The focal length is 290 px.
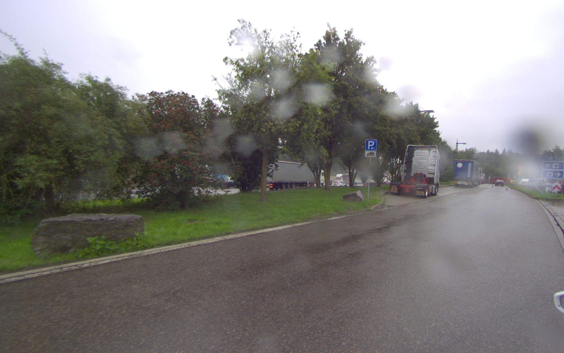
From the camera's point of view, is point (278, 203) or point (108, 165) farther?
point (278, 203)

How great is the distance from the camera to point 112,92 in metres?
8.83

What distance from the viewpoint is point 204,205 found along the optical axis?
36.2 ft

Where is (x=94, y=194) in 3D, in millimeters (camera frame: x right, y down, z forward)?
(-5320, 483, 8350)

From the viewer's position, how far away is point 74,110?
7453mm

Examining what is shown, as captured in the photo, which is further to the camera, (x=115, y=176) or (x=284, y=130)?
(x=284, y=130)

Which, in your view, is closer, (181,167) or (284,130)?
(181,167)

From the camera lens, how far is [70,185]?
25.6ft

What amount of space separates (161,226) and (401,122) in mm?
25535

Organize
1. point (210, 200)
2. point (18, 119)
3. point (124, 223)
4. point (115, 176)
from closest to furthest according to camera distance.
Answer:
point (124, 223) < point (18, 119) < point (115, 176) < point (210, 200)

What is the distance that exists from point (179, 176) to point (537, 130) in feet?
105

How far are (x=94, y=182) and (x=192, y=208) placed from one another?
125 inches

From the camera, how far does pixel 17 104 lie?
6344mm

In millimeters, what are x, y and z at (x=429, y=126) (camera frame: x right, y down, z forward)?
(18117, -5854, 35784)

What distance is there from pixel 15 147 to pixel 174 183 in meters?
4.19

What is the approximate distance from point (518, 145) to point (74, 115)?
34.7 meters

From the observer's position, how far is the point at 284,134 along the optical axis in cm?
1211

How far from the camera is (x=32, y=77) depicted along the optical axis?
6918 mm

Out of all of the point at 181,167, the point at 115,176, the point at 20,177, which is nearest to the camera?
the point at 20,177

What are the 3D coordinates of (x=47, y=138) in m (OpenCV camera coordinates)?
(-5.78, -0.89, 7.27)

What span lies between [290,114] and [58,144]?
7587mm

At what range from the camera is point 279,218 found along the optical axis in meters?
8.92

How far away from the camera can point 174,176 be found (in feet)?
33.7
